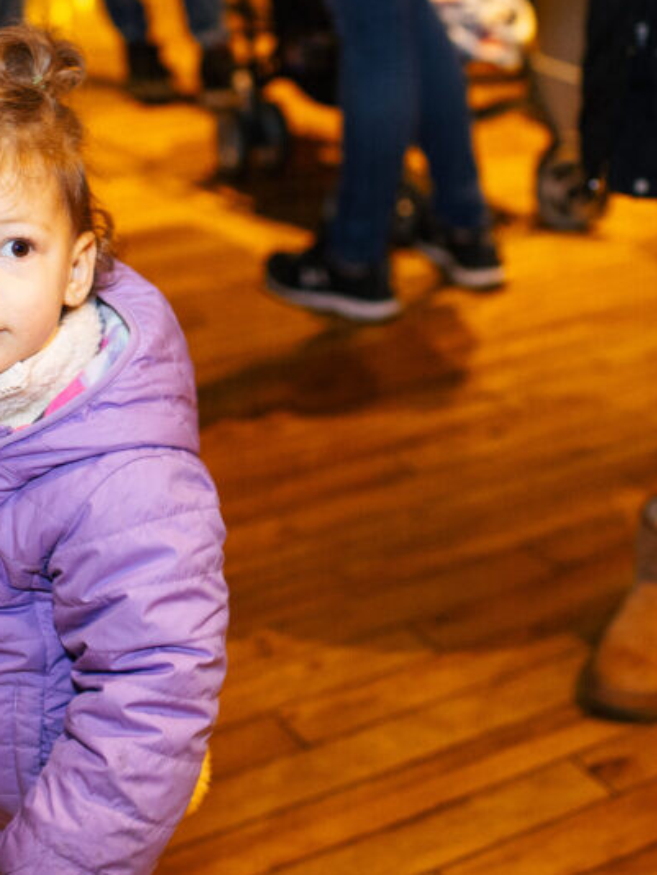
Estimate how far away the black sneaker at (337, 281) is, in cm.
278.3
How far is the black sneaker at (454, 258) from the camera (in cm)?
288.2
